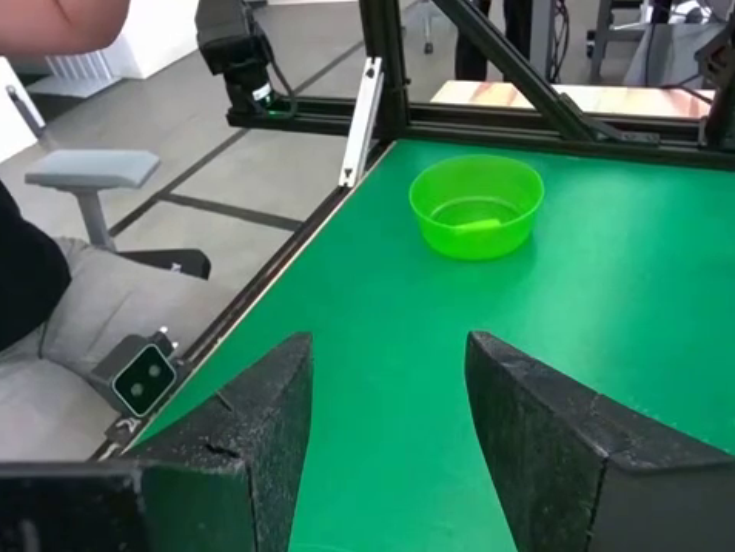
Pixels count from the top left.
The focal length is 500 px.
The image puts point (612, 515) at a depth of 6.1 cm.
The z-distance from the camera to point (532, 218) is 44.0 cm.
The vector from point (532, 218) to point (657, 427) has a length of 39.2 cm.
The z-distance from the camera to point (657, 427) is 6.9 cm.
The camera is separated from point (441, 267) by 45.6 cm.
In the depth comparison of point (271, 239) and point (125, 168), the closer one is point (125, 168).
